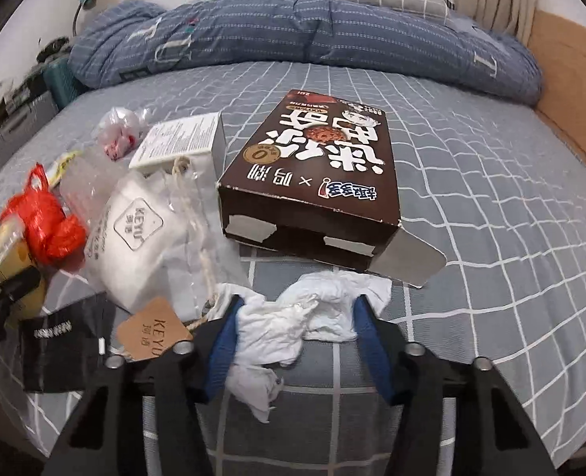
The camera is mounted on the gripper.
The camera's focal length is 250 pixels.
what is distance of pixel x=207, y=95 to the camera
Looks like 37.0 cm.
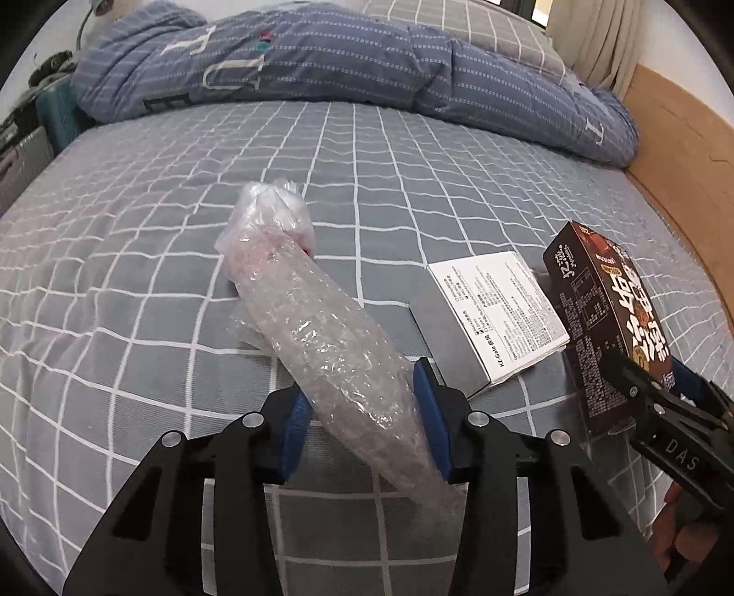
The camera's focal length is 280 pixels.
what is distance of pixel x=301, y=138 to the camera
Looks like 34.5 cm.
